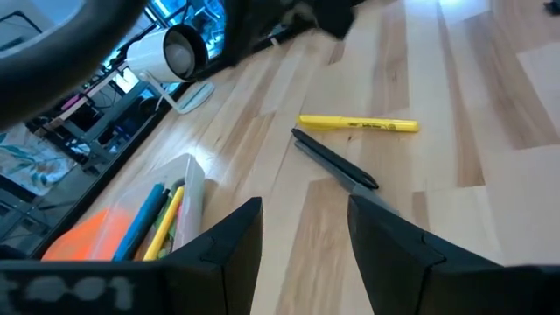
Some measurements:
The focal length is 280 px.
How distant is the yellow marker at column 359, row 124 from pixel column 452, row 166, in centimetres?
9.9
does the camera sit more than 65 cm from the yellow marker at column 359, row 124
no
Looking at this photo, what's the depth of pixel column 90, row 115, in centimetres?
337.9
